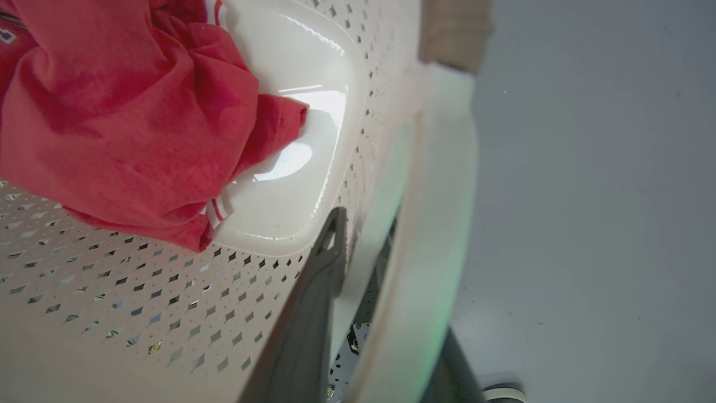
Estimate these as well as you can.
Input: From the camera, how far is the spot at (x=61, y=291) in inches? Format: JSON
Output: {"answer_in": 7.2}
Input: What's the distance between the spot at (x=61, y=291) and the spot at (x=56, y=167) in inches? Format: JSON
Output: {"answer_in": 3.9}
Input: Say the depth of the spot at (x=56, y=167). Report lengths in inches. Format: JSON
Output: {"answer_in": 5.6}
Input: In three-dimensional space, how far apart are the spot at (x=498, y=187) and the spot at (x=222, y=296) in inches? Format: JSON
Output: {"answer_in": 17.5}
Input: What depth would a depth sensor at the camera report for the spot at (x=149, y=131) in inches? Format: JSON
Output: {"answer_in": 6.1}
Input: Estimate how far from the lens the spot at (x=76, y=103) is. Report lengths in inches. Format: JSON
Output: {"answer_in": 5.5}
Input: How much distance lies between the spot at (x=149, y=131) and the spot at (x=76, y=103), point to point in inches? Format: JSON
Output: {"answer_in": 1.4}
